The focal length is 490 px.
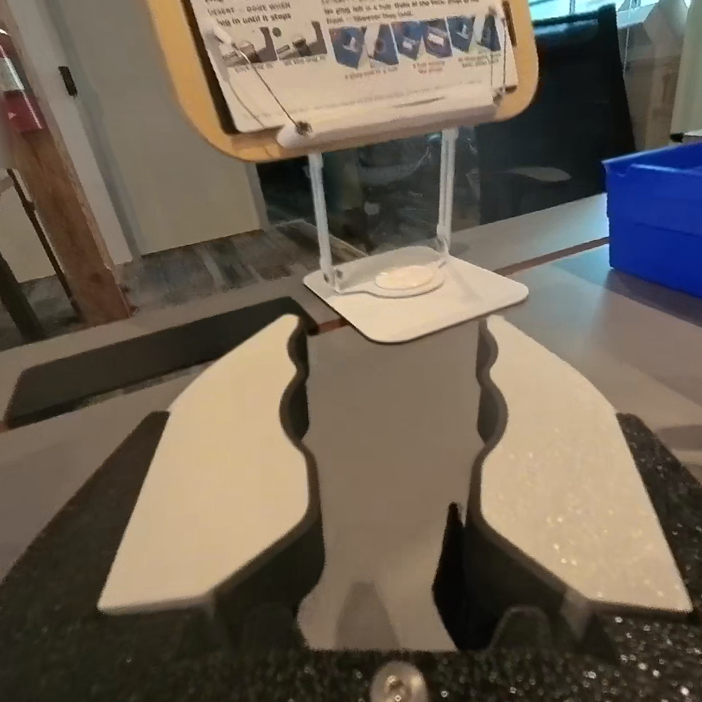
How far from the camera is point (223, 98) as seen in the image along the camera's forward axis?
37.5 cm

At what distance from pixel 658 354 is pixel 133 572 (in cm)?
36.3

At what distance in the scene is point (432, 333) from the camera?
1.348 ft

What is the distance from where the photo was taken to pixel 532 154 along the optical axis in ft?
3.942

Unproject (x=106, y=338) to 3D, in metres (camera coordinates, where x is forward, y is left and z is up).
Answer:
(0.507, 0.238, 0.012)

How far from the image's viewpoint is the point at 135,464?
85 mm

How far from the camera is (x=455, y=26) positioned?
431mm

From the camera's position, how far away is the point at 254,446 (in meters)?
0.086

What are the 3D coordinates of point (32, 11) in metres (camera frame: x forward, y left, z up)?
(2.889, 1.737, 1.882)

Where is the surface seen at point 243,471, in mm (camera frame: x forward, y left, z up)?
(82, 17, -20)

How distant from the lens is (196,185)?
361.4 centimetres

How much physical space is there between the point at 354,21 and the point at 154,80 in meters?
3.467

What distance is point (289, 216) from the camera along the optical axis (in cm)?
406.9

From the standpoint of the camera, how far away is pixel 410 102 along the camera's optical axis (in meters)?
0.423
